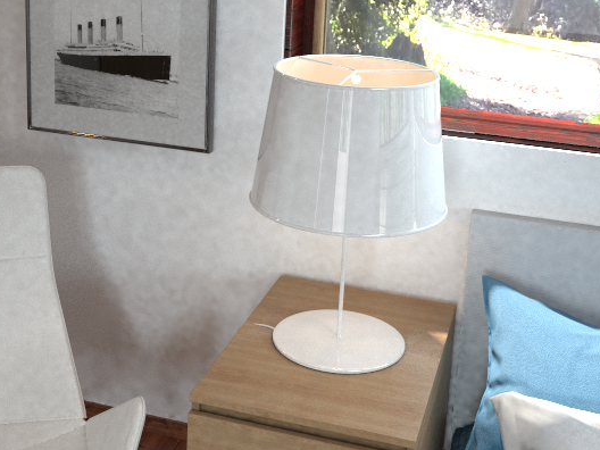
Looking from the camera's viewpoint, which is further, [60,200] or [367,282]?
[60,200]

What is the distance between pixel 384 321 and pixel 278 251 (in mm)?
353

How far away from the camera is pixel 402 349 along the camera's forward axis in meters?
2.13

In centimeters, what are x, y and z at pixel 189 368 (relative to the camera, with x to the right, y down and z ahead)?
(-29, 37, 267)

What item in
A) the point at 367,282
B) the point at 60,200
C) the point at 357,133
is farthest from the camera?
the point at 60,200

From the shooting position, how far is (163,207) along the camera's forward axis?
254 centimetres

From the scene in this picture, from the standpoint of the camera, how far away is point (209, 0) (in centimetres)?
233

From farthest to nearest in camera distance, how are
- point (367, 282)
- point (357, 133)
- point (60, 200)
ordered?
point (60, 200) → point (367, 282) → point (357, 133)

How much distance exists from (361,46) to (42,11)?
80cm

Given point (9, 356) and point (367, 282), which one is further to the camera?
point (367, 282)

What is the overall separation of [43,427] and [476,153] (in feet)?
3.69

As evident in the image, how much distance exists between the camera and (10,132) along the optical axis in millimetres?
2589

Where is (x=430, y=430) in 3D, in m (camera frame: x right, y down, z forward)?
(0.26, 0.40, 2.08)

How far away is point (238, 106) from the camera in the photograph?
2.39 meters

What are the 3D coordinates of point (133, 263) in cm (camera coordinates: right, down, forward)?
(-43, 10, 261)

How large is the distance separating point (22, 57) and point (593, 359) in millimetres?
1541

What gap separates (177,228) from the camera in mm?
2545

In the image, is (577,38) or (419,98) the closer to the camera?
(419,98)

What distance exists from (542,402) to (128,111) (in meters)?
1.17

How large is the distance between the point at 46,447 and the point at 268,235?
2.34ft

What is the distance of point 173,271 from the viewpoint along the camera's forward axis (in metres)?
2.59

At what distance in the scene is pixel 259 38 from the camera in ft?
7.62

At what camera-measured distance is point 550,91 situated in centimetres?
232
